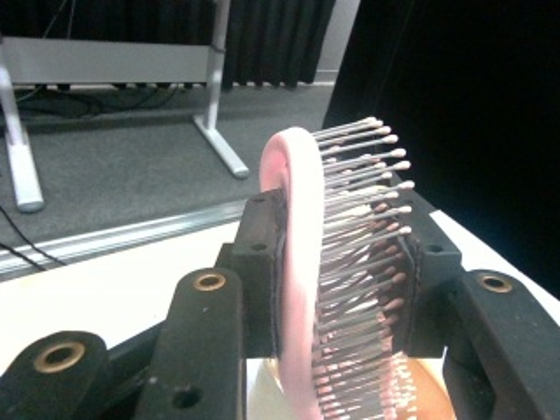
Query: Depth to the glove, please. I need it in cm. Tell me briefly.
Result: No glove in view, so I can't say.
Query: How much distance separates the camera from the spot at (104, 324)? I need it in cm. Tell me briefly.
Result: I'd say 31.3 cm.
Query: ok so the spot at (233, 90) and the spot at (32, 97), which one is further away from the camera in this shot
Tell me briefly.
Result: The spot at (233, 90) is the more distant one.
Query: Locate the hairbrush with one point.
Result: (308, 263)
